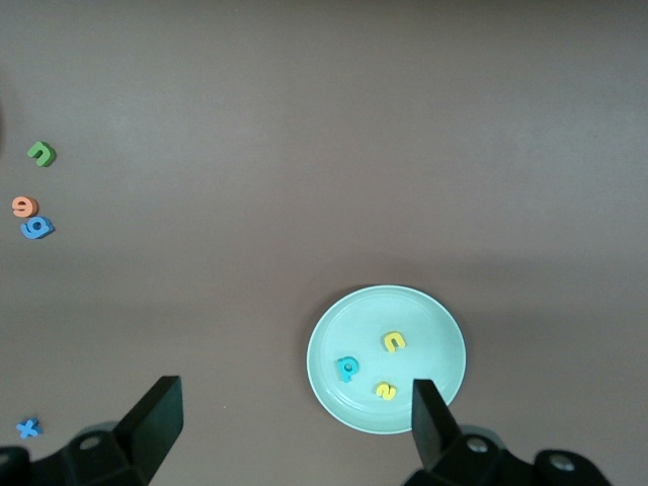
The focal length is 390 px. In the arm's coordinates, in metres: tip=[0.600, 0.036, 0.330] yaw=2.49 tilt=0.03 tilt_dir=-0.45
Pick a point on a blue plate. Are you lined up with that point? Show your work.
Blue plate: pixel (349, 359)
Where the gripper would land: (322, 260)
Gap right in the picture ≈ 0.034 m
Gap up in the picture ≈ -0.130 m
Picture right, in the arm's axes = (cos(yaw), sin(yaw)) = (cos(2.49), sin(2.49)) = (-0.795, 0.606)
Picture up, in the arm's axes = (-sin(yaw), cos(yaw)) = (-0.606, -0.795)
Move = gap right · picture right + gap up · picture up = 0.034 · (-0.795, 0.606) + (-0.130) · (-0.606, -0.795) = (0.052, 0.124) m
New position = tip + move = (0.600, 0.036) + (0.052, 0.124) = (0.652, 0.160) m
Distance to move = √(0.052² + 0.124²) = 0.134 m
Lined up (within 0.02 m)? 0.134 ≥ 0.02, so no
